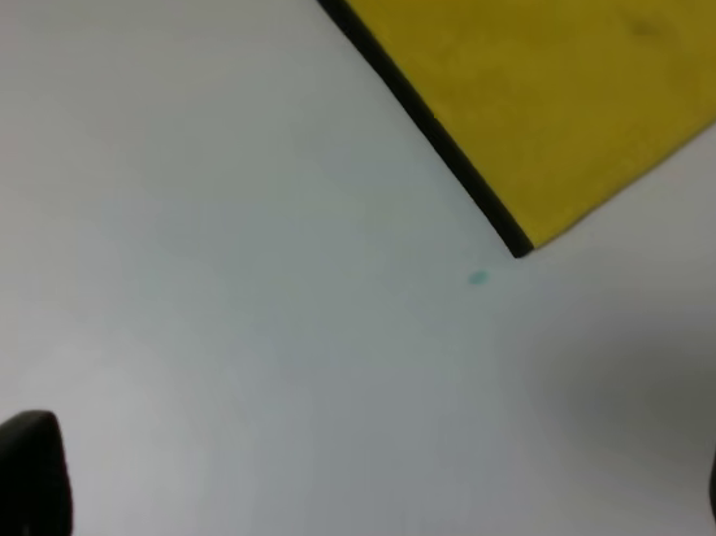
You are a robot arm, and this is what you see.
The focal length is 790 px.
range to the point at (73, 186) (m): 0.393
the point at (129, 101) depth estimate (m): 0.397
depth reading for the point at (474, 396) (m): 0.369
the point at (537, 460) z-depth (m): 0.364
